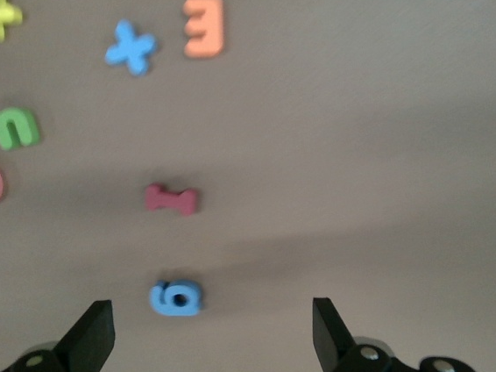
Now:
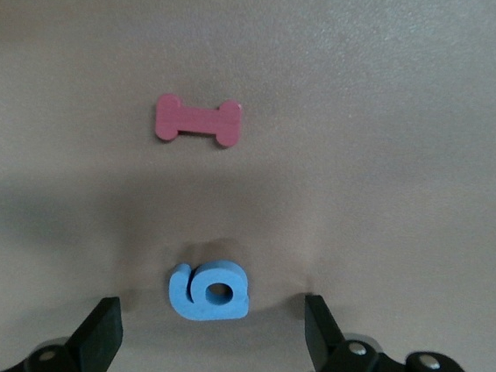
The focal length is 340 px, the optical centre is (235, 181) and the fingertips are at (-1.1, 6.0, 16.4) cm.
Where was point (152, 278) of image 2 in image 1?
[139, 288]
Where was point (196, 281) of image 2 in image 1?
[167, 292]
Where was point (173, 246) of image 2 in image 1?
[154, 270]
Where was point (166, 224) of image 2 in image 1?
[150, 256]
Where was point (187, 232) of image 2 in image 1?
[162, 262]
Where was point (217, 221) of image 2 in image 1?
[181, 256]
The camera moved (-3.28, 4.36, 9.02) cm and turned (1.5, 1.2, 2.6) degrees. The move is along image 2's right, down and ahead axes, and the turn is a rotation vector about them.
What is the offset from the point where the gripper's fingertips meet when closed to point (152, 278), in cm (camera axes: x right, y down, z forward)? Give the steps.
In image 1: (139, 288)
Lens distortion: small
Corrected for the turn = (139, 288) rotated by (-1.5, -1.2, -2.6) degrees = (136, 303)
Disparity in y = 303 − 278 = 25 px
Pixels from centre = 303 − 181 = 122 px
Depth = (focal length × move down − pixels from centre × move ahead) / disparity = (340 × 4.36 − 122 × 9.02) / 25 = (1482.4 − 1100.44) / 25 = 381.96 / 25 = 15.3 cm
Right of the camera = (x − centre x) × depth / focal length = (152 − 235) × 15.3 / 340 = -3.7 cm
Down from the camera = (y − centre y) × depth / focal length = (278 − 181) × 15.3 / 340 = 4.4 cm
From the fingertips = (right, down, depth) − fingertips = (-3.7, 4.4, 15.3) − (-1.1, 6.0, 16.4) = (-2.6, -1.6, -1.1) cm
If I closed now, would that point be between the fingertips? maybe
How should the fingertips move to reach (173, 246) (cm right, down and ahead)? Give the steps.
In image 1: (154, 270)
Lens distortion: small
Corrected for the turn = (154, 270) rotated by (-1.5, -1.2, -2.6) degrees = (150, 284)
Disparity in y = 284 − 246 = 38 px
Pixels from centre = 284 − 181 = 103 px
Depth = (focal length × move down − pixels from centre × move ahead) / disparity = (340 × 4.36 − 103 × 9.02) / 38 = (1482.4 − 929.06) / 38 = 553.34 / 38 = 14.6 cm
Right of the camera = (x − centre x) × depth / focal length = (173 − 235) × 14.6 / 340 = -2.7 cm
Down from the camera = (y − centre y) × depth / focal length = (246 − 181) × 14.6 / 340 = 2.8 cm
From the fingertips = (right, down, depth) − fingertips = (-2.7, 2.8, 14.6) − (-1.1, 6.0, 16.4) = (-1.6, -3.2, -1.8) cm
If I closed now, would that point be between the fingertips? no
